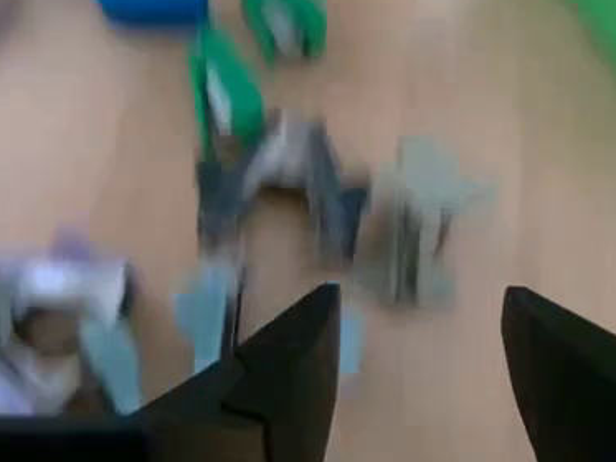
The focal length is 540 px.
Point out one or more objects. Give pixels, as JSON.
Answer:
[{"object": "removers", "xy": [405, 230]}]

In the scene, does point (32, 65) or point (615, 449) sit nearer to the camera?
point (615, 449)

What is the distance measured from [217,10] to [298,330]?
0.530 feet

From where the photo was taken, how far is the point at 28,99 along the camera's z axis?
19.1cm

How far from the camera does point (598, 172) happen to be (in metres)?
0.193

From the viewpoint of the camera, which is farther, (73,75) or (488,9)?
(488,9)

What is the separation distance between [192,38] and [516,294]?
157 mm

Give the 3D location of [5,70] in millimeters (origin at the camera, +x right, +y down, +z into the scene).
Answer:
(-101, -55, 194)

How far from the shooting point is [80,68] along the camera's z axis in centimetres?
19.6

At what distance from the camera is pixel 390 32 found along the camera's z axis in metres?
0.209

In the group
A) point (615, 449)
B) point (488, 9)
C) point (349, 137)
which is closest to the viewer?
point (615, 449)

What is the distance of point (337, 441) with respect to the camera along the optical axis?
0.158 metres

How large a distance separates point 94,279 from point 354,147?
0.093 meters

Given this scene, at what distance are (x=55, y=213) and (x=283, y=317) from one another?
11.6 centimetres

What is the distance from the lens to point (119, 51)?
0.199 meters

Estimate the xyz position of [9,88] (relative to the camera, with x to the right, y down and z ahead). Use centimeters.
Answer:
(-9.9, -4.8, 19.2)

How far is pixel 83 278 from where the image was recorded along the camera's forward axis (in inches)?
5.99

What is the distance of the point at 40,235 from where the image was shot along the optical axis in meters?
0.175
